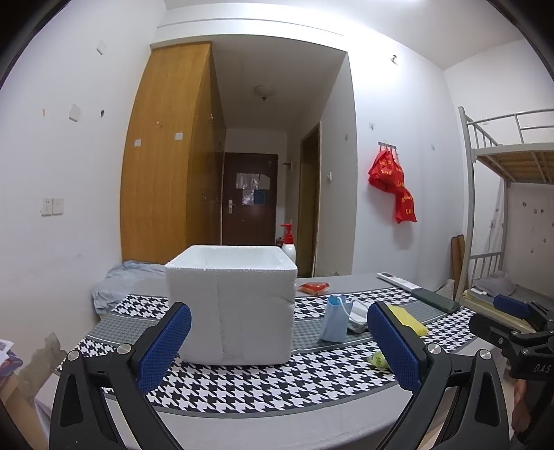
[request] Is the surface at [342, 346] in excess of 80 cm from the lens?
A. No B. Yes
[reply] A. No
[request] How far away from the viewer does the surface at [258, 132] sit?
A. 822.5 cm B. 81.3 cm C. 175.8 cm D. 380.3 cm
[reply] D. 380.3 cm
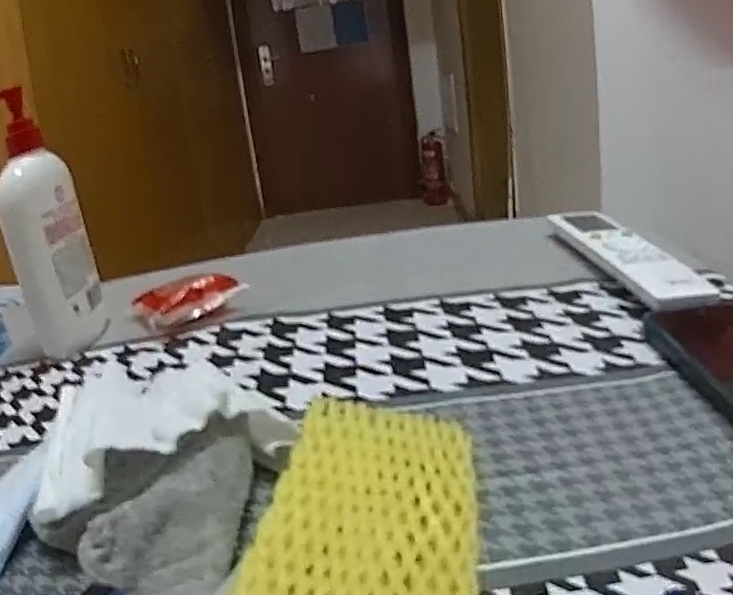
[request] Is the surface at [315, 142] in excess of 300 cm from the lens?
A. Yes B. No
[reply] A. Yes
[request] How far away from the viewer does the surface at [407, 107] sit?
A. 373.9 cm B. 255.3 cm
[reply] A. 373.9 cm
